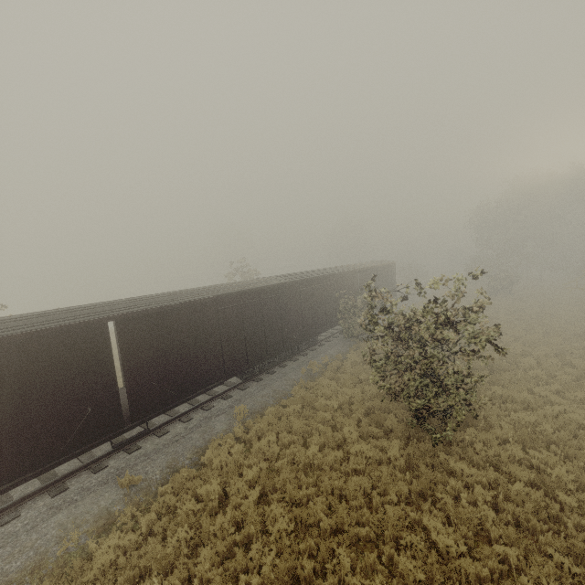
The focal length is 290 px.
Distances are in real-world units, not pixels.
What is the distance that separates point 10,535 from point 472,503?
450 inches

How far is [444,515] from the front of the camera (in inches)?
279

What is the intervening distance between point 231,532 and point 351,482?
3.30 metres

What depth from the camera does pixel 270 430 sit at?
11164mm

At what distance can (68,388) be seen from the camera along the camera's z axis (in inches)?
313

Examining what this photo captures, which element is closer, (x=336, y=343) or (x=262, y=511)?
(x=262, y=511)

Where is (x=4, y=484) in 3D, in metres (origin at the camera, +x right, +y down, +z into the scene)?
(-6.86, 4.57, 6.95)

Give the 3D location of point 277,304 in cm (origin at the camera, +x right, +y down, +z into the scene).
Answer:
(-78, 64, 1505)

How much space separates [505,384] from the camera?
1306cm

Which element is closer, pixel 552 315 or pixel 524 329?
pixel 524 329

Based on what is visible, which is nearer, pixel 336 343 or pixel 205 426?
pixel 205 426

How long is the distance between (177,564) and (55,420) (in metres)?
4.73

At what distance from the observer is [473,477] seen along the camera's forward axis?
7988 mm

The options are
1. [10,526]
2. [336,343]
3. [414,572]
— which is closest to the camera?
[414,572]

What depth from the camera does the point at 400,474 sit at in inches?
335

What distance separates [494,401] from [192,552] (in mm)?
11777

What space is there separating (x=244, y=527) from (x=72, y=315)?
7315 mm

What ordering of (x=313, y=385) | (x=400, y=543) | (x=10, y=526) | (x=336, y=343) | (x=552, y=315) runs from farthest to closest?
(x=552, y=315), (x=336, y=343), (x=313, y=385), (x=10, y=526), (x=400, y=543)

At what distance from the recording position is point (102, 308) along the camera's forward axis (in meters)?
9.30

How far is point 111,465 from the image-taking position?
9.27 metres

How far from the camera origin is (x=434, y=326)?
8727 millimetres

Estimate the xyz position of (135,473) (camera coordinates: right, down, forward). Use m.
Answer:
(-4.83, 5.59, 9.02)
